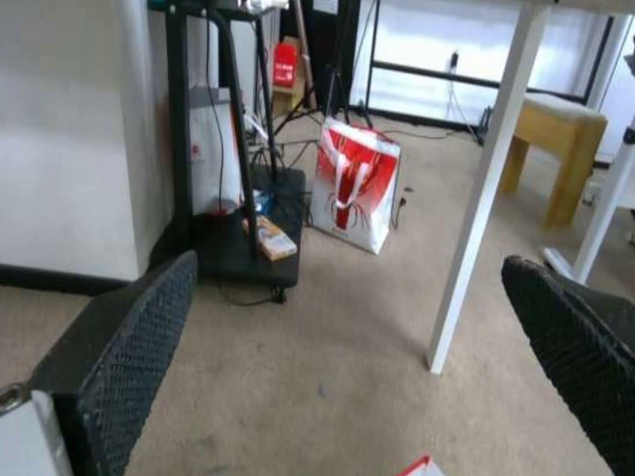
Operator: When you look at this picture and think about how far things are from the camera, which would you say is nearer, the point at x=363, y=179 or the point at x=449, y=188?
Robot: point at x=363, y=179
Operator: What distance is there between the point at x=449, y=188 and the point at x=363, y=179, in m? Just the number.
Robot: 0.87
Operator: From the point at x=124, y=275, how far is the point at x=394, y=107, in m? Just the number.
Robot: 2.34
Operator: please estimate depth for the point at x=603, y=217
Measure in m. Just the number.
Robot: 1.25
